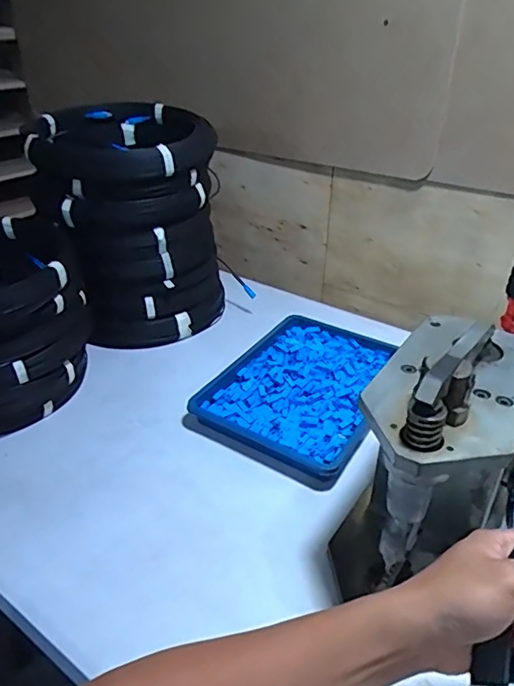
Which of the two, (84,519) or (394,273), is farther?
(394,273)

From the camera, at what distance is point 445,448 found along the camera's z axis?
1.398 feet

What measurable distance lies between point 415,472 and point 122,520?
1.218 feet

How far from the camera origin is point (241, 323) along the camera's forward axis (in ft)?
3.320

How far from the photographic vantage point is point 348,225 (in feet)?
3.627

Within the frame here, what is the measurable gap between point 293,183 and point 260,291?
248 millimetres

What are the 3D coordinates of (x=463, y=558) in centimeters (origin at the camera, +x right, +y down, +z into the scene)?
(14.1, 14.7, 36.2)

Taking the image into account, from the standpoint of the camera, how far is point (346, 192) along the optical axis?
107.1cm

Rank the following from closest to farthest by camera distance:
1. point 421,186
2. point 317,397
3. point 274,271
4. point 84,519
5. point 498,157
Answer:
point 84,519
point 317,397
point 498,157
point 421,186
point 274,271

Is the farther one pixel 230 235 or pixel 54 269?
pixel 230 235

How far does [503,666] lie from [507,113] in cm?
81.0

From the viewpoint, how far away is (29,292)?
2.139ft

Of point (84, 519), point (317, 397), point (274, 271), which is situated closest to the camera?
point (84, 519)

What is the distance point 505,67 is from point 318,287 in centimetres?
53.9

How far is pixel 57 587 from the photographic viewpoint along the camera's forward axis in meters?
0.557

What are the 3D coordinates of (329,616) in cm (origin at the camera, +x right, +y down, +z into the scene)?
(5.1, 19.2, 37.1)

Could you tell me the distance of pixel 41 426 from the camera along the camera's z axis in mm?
758

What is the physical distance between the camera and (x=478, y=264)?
991 millimetres

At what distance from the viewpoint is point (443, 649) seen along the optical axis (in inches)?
13.73

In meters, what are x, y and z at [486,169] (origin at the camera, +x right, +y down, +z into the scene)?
(0.396, -0.300, 0.915)

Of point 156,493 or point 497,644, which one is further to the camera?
point 156,493

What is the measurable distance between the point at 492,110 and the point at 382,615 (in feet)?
2.674

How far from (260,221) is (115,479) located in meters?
0.730
